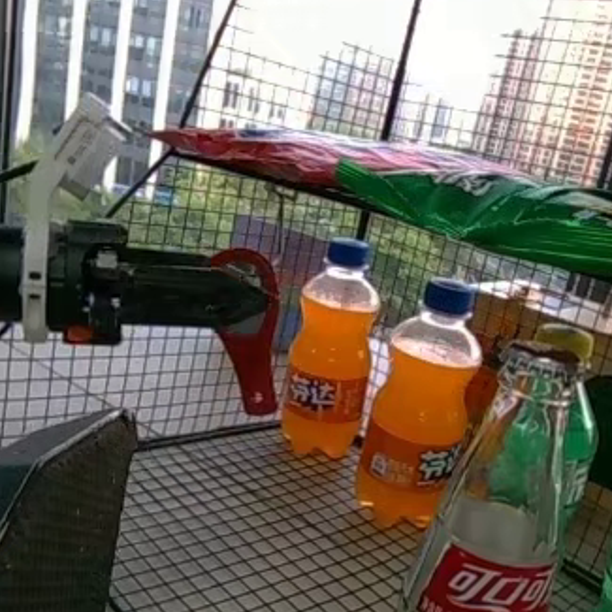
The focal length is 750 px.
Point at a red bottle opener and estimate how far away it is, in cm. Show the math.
Pixel: (245, 339)
Edge pixels: (219, 334), (274, 330)
Size in the image = sqrt((274 - 219)**2 + (334 - 330)**2) = 55 px
Actual size ~ 2.9 cm
Distance from the camera = focal length * actual size / size in the image = 750 * 2.9 / 55 = 39.5 cm
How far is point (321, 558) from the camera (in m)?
0.425
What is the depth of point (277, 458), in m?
0.530
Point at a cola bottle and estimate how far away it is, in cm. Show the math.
Pixel: (479, 580)
Edge pixels: (417, 556), (548, 591)
Size in the image = sqrt((548 - 417)**2 + (591 - 556)**2) = 136 px
Actual size ~ 4.8 cm
Distance from the camera = focal length * actual size / size in the image = 750 * 4.8 / 136 = 26.5 cm
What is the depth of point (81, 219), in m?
0.370
